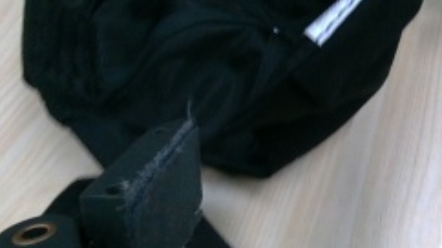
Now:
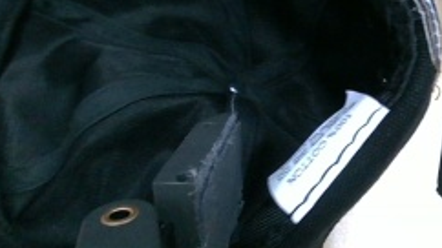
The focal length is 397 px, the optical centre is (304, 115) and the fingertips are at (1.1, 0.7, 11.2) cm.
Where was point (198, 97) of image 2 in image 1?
[248, 26]
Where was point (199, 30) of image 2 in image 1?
out of view
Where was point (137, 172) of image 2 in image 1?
[193, 79]
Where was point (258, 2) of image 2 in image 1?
out of view
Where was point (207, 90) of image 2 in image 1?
[256, 24]
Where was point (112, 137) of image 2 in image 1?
[180, 48]
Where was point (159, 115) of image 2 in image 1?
[217, 35]
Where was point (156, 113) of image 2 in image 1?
[215, 33]
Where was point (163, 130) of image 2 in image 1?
[217, 48]
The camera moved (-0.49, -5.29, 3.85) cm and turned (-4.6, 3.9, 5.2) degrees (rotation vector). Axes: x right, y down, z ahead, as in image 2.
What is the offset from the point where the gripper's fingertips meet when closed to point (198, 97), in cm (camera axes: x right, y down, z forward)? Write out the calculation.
Same point in image 1: (248, 26)
Lens distortion: small
Corrected for the turn = (248, 26) rotated by (4.6, -3.9, -5.2) degrees = (209, -3)
Shift in y = -3 - 97 = -100 px
Pixels from centre = -3 - 115 = -118 px
Depth = (focal length * move down - pixels from centre * move ahead) / shift = (397 * (-5.29) - (-118) * 3.85) / (-100) = (-2100.13 - (-454.3)) / (-100) = -1645.83 / (-100) = 16.5 cm
Right of the camera = (x - centre x) * depth / focal length = (198 - 304) * 16.5 / 397 = -4.4 cm
Down from the camera = (y - centre y) * depth / focal length = (97 - 115) * 16.5 / 397 = -0.7 cm
From the fingertips = (right, down, depth) - fingertips = (-4.4, -0.7, 16.5) - (1.1, 0.7, 11.2) = (-5.5, -1.4, 5.3) cm
Is that point where the fingertips would close? no
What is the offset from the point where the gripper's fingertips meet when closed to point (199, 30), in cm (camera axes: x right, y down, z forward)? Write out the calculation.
Same point in image 1: out of view, so can't triangulate
Depth by eye ≈ 18.6 cm
Right of the camera = (x - centre x) * depth / focal length = (199 - 304) * 18.6 / 397 = -4.9 cm
Down from the camera = (y - centre y) * depth / focal length = (30 - 115) * 18.6 / 397 = -4.0 cm
From the fingertips = (right, down, depth) - fingertips = (-4.9, -4.0, 18.6) - (1.1, 0.7, 11.2) = (-6.0, -4.7, 7.4) cm
Is that point where the fingertips would close? no
